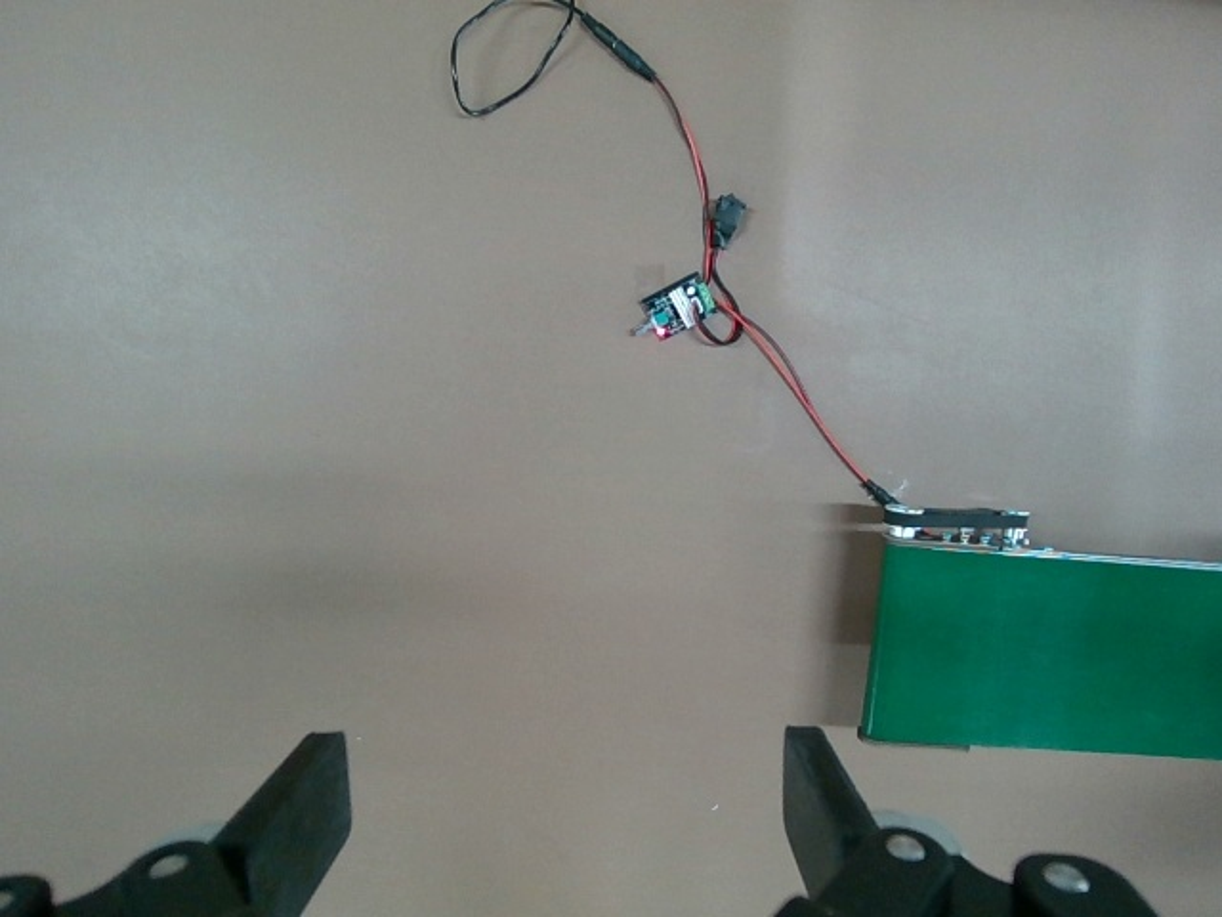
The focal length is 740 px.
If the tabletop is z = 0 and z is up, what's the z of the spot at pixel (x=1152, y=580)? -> 6.8 centimeters
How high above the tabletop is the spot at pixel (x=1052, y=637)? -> 7.0 centimeters
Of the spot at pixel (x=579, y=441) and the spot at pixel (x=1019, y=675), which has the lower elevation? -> The spot at pixel (x=579, y=441)
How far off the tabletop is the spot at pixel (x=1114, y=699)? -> 7.1 centimeters
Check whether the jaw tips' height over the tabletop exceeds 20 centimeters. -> Yes
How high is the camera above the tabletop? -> 58.3 centimeters
